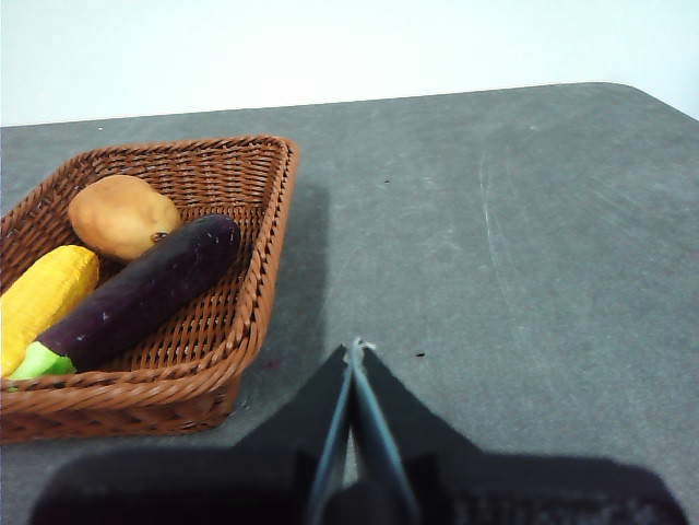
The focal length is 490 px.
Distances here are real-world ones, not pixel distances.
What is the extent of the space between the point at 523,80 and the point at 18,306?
68.4 centimetres

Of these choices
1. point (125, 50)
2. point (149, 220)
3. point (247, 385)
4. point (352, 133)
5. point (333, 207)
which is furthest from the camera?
point (125, 50)

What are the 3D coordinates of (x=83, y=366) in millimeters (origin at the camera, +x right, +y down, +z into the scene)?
(-139, 54, 251)

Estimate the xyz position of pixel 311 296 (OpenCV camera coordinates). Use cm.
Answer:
(-3.2, 2.5, 34.2)

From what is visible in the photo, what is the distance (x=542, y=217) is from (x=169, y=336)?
0.301m

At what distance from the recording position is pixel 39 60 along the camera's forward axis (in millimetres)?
670

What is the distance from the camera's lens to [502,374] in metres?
0.275

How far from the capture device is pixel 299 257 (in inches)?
15.07

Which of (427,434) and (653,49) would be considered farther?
(653,49)

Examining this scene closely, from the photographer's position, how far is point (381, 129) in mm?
610

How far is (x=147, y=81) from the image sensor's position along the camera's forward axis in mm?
693

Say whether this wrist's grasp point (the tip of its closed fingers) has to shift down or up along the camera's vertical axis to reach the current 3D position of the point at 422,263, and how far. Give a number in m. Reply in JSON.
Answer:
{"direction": "up", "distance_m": 0.024}

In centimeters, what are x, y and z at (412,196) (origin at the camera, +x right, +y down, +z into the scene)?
(5.0, -6.0, 45.6)

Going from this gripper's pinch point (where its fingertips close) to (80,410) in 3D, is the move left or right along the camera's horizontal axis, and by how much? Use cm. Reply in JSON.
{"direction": "left", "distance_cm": 11.9}

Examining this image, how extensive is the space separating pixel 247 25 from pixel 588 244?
1.734ft

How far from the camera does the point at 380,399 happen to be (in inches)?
3.78

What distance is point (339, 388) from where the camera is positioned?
0.100 meters

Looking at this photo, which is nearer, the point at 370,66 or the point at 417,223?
the point at 417,223

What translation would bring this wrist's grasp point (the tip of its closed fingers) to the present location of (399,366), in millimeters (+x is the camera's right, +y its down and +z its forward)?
(24, 35, 150)

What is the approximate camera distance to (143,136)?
2.092 ft

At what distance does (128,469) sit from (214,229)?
0.934ft

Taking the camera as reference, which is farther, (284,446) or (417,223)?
(417,223)

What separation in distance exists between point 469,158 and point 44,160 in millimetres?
493

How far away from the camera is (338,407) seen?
0.306 ft

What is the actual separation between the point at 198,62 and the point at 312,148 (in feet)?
0.818

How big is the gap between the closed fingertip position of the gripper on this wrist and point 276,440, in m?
0.055

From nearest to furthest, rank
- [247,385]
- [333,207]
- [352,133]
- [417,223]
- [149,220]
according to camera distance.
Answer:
[247,385] < [149,220] < [417,223] < [333,207] < [352,133]
